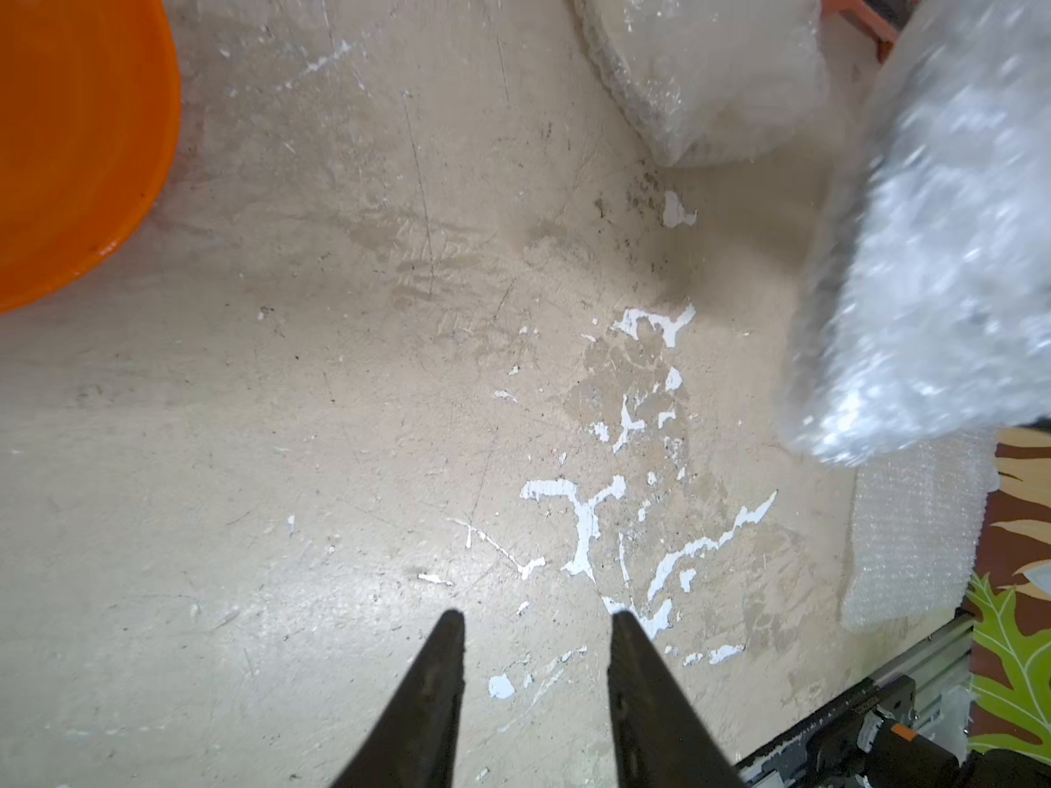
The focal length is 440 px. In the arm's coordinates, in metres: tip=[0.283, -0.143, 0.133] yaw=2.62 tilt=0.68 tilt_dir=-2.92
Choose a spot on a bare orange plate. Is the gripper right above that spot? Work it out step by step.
Bare orange plate: pixel (25, 157)
Spot straight below the gripper: (402, 502)
Error right in the picture ≈ -0.112 m
Error up in the picture ≈ 0.114 m
Picture right, in the arm's axes = (cos(yaw), sin(yaw)) = (cos(2.62), sin(2.62)) = (-0.867, 0.498)
Picture up, in the arm's axes = (-sin(yaw), cos(yaw)) = (-0.498, -0.867)
Move = error right · picture right + error up · picture up = -0.112 · (-0.867, 0.498) + 0.114 · (-0.498, -0.867) = (0.040, -0.155) m
New position = tip + move = (0.283, -0.143) + (0.040, -0.155) = (0.323, -0.298) m
Distance to move = √(0.040² + (-0.155)²) = 0.160 m
Lined up (within 0.02 m)? 0.160 ≥ 0.02, so no
